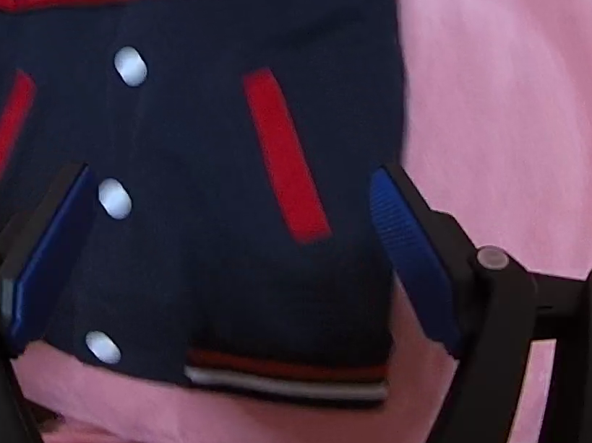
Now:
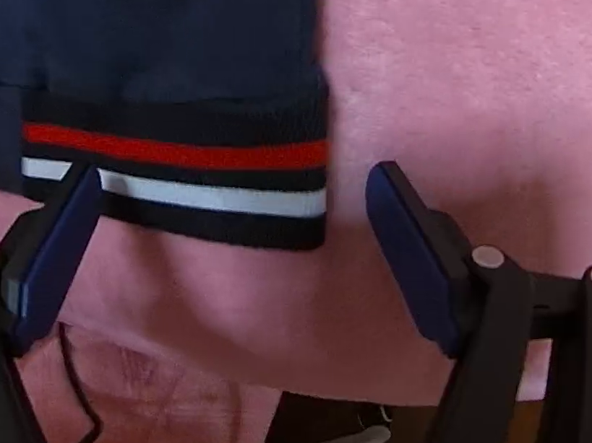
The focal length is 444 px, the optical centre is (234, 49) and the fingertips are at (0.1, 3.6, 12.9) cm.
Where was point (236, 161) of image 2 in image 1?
[331, 375]
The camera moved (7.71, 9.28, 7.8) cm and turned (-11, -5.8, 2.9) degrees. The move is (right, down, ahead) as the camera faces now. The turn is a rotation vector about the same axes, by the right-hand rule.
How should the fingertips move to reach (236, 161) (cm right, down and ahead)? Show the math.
Match in image 1: (331, 375)
Lens distortion: too large to triangulate
Depth ≈ 10.9 cm
Right of the camera = (x - centre x) * depth / focal length = (236 - 234) * 10.9 / 444 = 0.0 cm
Down from the camera = (y - centre y) * depth / focal length = (161 - 49) * 10.9 / 444 = 2.7 cm
From the fingertips = (right, down, depth) - fingertips = (0.0, 2.7, 10.9) - (0.1, 3.6, 12.9) = (-0.1, -0.9, -2.0) cm
Would the fingertips close on that exact spot? maybe
